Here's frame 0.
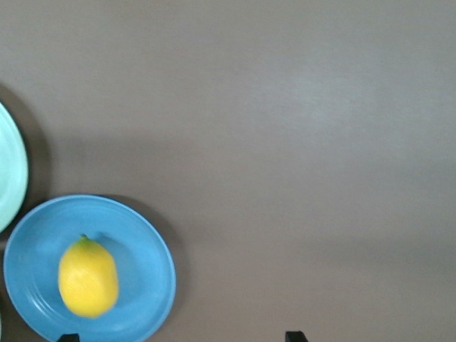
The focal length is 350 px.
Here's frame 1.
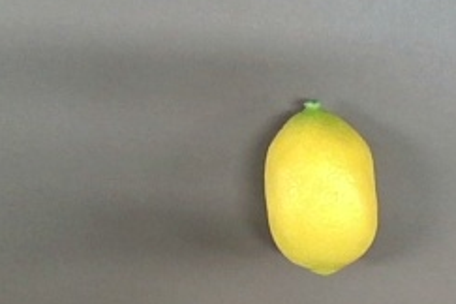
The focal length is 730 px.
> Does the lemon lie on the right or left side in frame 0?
left
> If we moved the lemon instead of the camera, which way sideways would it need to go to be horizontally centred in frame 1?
left
